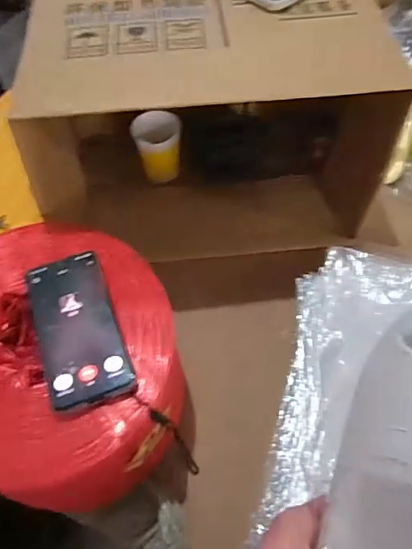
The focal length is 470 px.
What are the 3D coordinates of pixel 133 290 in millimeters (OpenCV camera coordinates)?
(-75, 18, 482)

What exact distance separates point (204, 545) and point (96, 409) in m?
0.288

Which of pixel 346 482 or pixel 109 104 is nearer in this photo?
pixel 346 482

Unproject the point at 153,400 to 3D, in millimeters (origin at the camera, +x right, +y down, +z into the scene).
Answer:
(-47, 114, 415)

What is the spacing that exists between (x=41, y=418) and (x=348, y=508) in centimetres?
25.9

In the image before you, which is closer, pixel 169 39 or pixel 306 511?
pixel 306 511

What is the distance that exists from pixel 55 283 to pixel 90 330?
0.072 metres

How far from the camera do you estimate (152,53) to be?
0.519 meters

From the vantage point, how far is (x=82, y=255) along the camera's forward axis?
50.6 cm

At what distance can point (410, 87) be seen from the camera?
0.477 metres

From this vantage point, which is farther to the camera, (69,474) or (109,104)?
(109,104)

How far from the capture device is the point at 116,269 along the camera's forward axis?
1.627 feet

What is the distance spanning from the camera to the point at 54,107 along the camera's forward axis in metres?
0.498

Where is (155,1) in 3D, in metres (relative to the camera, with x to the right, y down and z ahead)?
(-0.060, -0.327, 0.580)

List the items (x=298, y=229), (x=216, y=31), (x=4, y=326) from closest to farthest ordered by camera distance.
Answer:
1. (x=4, y=326)
2. (x=216, y=31)
3. (x=298, y=229)

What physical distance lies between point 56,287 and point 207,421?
27.2 centimetres

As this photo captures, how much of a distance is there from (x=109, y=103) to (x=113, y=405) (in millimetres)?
324

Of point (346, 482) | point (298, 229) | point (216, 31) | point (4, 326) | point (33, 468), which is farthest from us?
point (298, 229)

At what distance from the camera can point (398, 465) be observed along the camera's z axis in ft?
0.909

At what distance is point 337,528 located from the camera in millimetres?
319

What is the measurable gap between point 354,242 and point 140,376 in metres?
0.351

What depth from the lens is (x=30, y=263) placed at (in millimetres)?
496

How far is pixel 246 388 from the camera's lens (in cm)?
62.5
